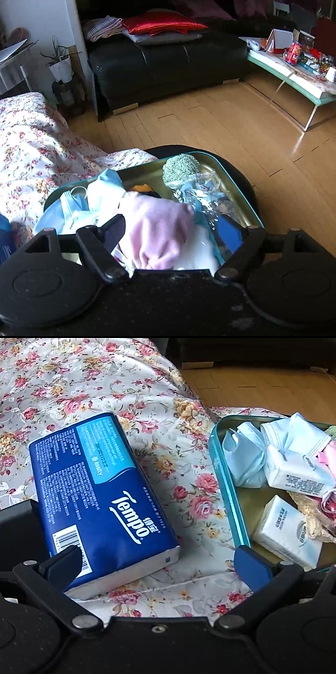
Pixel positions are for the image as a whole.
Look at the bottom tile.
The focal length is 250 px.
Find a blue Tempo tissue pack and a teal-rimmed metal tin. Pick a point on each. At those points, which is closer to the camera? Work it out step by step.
Blue Tempo tissue pack: pixel (100, 493), depth ≈ 19.1 cm
Teal-rimmed metal tin: pixel (219, 470), depth ≈ 25.5 cm
Depths: 19.1 < 25.5
Answer: blue Tempo tissue pack
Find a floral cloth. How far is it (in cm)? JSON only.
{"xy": [77, 363], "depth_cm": 39.3}
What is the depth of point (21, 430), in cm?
31.4
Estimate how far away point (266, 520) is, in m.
0.223
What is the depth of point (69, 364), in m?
0.398
